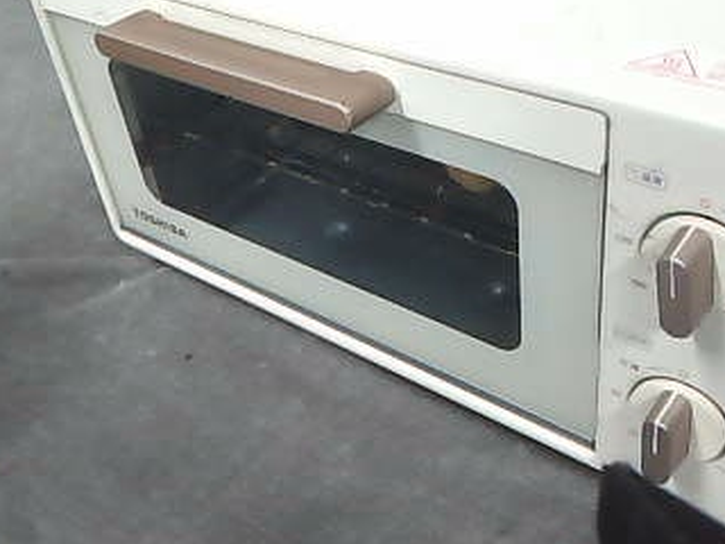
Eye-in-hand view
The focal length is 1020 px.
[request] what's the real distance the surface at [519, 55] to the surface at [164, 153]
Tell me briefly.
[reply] My estimate is 0.259 metres.
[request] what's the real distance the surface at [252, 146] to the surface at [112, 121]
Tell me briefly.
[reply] My estimate is 0.075 metres.
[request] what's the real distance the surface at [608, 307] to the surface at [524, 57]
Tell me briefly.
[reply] My estimate is 0.094 metres.
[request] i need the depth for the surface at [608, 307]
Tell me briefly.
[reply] Maybe 0.367 metres.
